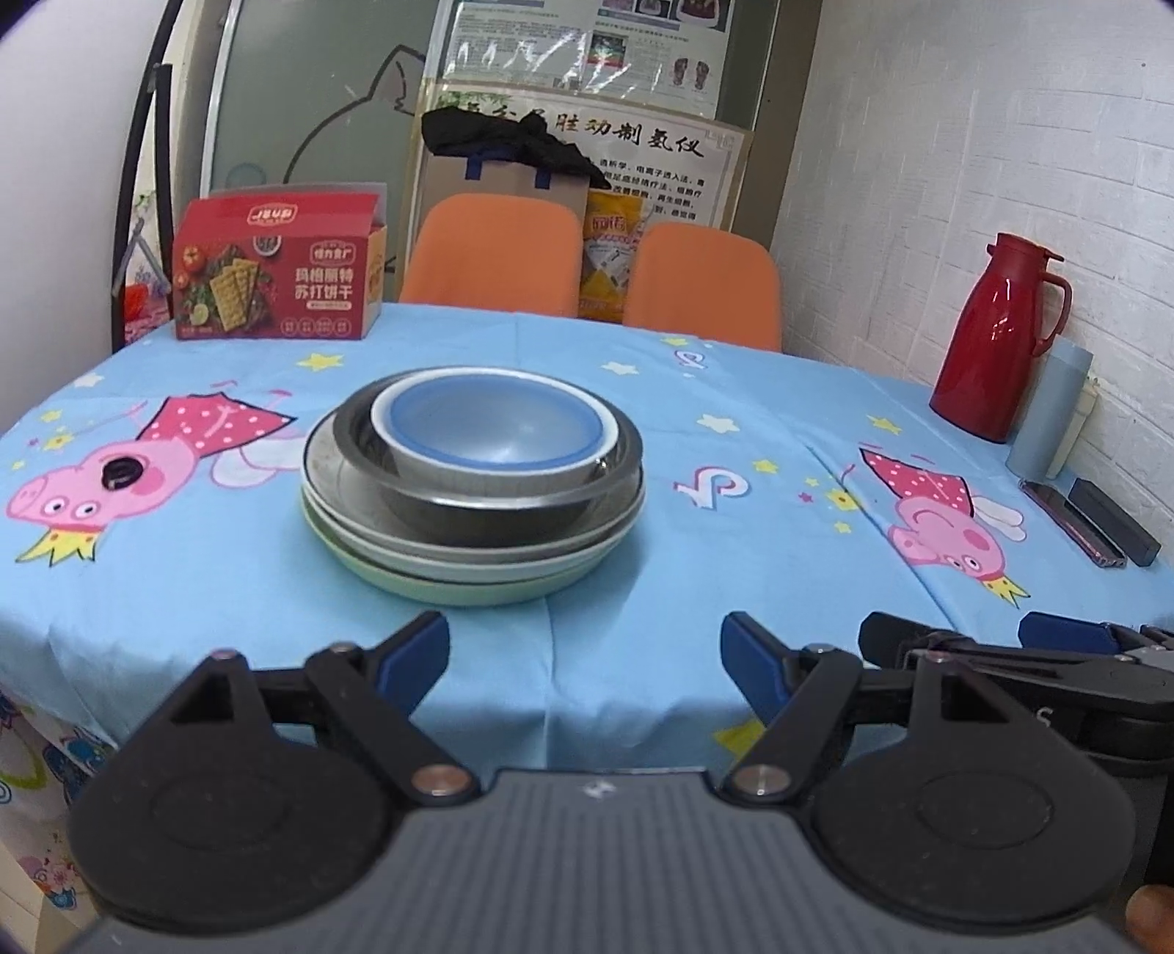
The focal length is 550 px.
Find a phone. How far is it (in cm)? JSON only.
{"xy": [1054, 505], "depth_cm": 46.5}
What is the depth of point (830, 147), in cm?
117.0
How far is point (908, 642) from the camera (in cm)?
15.7
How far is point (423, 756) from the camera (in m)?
0.063
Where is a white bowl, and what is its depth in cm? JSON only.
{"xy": [483, 432], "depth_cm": 28.6}
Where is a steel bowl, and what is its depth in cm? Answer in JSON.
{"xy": [450, 518], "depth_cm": 20.5}
